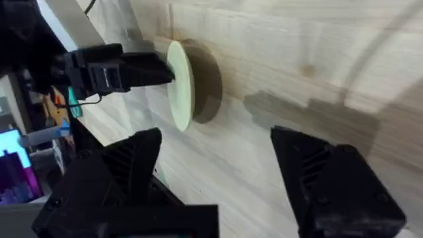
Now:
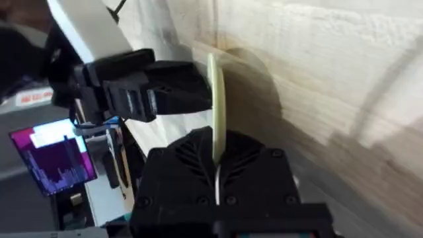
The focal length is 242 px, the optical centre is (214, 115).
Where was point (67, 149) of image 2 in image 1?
[7, 165]
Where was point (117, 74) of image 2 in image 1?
[98, 59]
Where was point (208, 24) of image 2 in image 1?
[166, 23]
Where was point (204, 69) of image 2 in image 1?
[164, 56]
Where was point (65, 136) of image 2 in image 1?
[5, 151]
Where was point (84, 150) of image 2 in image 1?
[28, 165]
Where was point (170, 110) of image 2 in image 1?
[142, 82]
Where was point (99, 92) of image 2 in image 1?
[84, 72]
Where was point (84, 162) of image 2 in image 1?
[28, 179]
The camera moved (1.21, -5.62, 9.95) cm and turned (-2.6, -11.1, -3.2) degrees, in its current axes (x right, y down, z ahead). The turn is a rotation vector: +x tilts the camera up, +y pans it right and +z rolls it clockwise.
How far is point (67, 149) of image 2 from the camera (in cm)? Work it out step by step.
Same point in image 1: (7, 165)
Lens distortion: small
With the camera's turn undone = (7, 165) rotated by (2.6, 11.1, 3.2) degrees = (77, 139)
Disparity in x = 77 − 67 = 10 px
Pixels from centre = 77 − 214 = -137 px
Depth = (focal length × move right − pixels from centre × move ahead) ÷ disparity = (242 × 1.21 − (-137) × 9.95) ÷ 10 = (292.82 − (-1363.15)) ÷ 10 = 1655.97 ÷ 10 = 165.6 cm
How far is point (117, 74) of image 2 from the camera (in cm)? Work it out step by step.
Same point in image 1: (98, 59)
Lens distortion: small
With the camera's turn undone = (98, 59) rotated by (2.6, 11.1, 3.2) degrees = (154, 47)
Disparity in x = 154 − 117 = 37 px
Pixels from centre = 154 − 214 = -60 px
Depth = (focal length × move right − pixels from centre × move ahead) ÷ disparity = (242 × 1.21 − (-60) × 9.95) ÷ 37 = (292.82 − (-597)) ÷ 37 = 889.82 ÷ 37 = 24.0 cm
